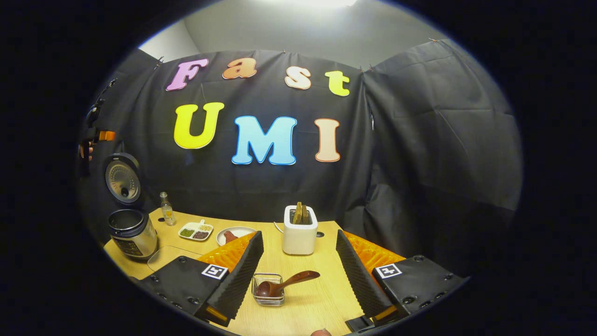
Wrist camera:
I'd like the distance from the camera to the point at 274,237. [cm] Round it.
60 centimetres

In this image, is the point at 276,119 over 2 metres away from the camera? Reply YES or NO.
NO

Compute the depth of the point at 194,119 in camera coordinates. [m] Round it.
0.65 metres

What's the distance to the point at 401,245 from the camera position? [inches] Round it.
23 inches

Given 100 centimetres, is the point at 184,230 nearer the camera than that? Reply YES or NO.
YES

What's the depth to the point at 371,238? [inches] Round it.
30 inches

